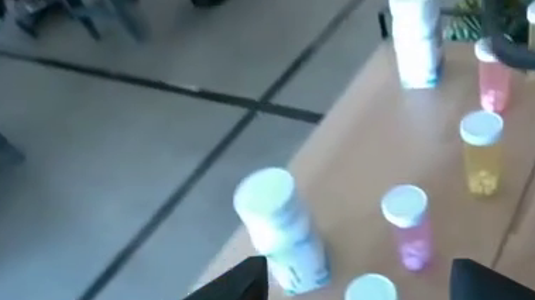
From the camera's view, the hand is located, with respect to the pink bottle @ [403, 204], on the left.
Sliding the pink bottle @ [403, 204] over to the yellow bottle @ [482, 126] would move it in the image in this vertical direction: up.
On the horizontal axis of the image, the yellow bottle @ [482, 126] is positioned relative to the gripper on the right.
